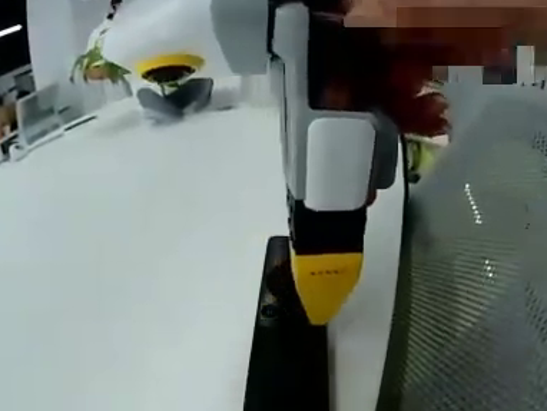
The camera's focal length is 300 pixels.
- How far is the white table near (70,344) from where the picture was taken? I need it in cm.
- That's 14.8 cm.
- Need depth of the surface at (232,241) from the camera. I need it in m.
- 0.228 m, roughly.
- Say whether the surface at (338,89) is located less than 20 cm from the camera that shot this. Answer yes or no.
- yes
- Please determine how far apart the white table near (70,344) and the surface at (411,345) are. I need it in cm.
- Straight line: 21.4 cm.
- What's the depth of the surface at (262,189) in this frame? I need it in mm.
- Roughly 298 mm from the viewpoint.
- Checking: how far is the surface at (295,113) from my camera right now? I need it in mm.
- About 84 mm from the camera.
